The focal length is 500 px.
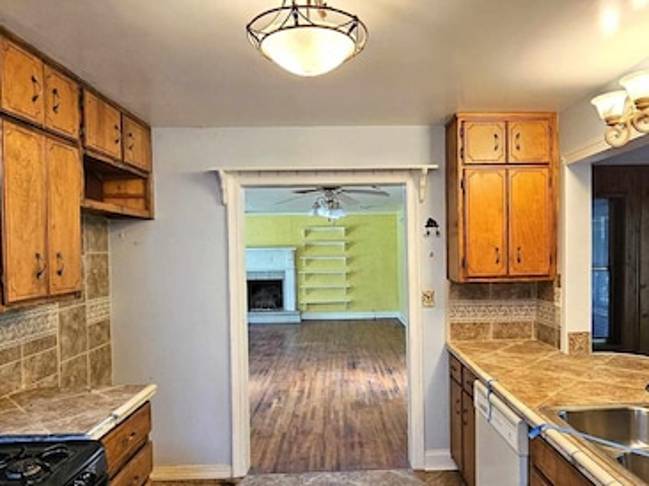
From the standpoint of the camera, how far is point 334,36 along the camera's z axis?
4.94 feet

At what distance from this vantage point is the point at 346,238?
10994 mm

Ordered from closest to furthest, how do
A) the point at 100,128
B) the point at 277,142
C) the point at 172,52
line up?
1. the point at 172,52
2. the point at 100,128
3. the point at 277,142

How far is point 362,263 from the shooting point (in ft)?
36.2

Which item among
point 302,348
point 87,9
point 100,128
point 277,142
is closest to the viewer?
point 87,9

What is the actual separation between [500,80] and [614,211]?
273 cm

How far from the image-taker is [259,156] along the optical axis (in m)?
3.46

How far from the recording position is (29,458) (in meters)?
1.70

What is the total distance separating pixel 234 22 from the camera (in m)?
1.89

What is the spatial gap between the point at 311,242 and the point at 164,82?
837 cm

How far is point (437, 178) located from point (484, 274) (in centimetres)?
78

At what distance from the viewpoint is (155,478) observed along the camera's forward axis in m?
3.45

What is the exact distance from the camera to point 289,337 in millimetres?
8888

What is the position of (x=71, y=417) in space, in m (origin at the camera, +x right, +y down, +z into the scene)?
(-1.03, 0.72, 2.09)

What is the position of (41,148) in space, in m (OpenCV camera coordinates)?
(-1.22, -0.41, 2.27)

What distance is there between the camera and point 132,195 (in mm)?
3415

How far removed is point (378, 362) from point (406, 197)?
3928 mm

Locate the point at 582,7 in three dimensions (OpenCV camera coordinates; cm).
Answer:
(92, -83, 175)

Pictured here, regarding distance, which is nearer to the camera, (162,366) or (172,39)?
(172,39)

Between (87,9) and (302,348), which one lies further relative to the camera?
(302,348)

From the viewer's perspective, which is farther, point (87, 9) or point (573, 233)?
point (573, 233)

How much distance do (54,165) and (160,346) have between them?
1566 mm

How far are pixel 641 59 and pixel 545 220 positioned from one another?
1118 millimetres
